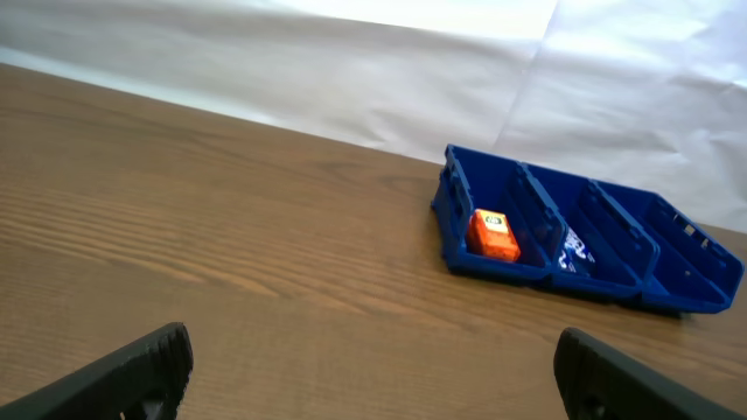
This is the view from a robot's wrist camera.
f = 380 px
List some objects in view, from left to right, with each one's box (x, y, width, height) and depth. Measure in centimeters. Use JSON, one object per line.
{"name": "blue plastic storage bin", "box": [432, 145, 311, 168], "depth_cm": 37.8}
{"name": "orange box", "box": [467, 209, 54, 53], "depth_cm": 39.0}
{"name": "dark blue snack packet", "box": [559, 229, 37, 47], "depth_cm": 41.7}

